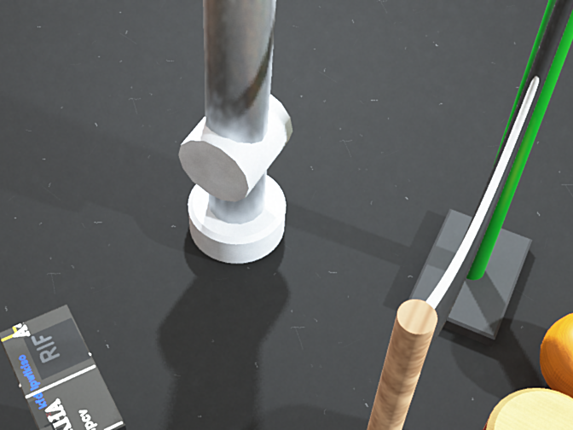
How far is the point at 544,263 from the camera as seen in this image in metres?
0.764

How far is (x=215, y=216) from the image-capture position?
73.7cm

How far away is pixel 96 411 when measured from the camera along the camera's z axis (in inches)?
19.33

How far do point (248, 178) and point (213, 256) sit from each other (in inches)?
4.37

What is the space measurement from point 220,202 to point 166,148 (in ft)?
0.431

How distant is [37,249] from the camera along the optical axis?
0.754 metres

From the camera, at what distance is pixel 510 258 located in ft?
2.454

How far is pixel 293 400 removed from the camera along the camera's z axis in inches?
26.82

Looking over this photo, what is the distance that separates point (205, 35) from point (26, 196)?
0.277 m

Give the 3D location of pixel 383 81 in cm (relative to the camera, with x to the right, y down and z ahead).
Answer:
(9.3, -12.9, 88.6)

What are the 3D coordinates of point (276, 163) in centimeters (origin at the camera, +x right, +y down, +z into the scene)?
(-0.9, -4.6, 81.9)

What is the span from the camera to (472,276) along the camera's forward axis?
0.729 m

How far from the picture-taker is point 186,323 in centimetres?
71.7

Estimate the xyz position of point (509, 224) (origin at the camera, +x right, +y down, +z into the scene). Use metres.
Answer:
(0.191, 0.008, 0.787)

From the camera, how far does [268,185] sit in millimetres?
758

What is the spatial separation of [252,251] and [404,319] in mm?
439

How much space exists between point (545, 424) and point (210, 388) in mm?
249

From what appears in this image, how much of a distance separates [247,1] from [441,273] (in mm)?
294
